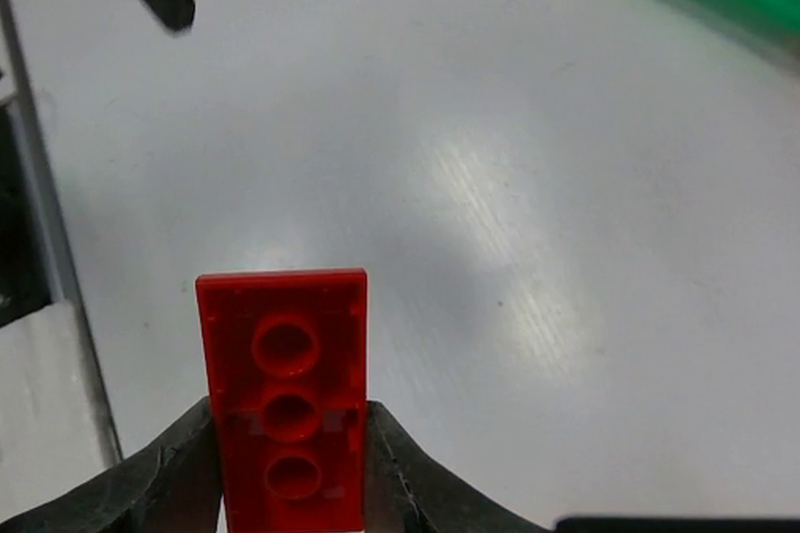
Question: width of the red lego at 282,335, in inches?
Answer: About 1.2 inches

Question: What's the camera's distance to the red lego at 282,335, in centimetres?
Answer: About 12.2 centimetres

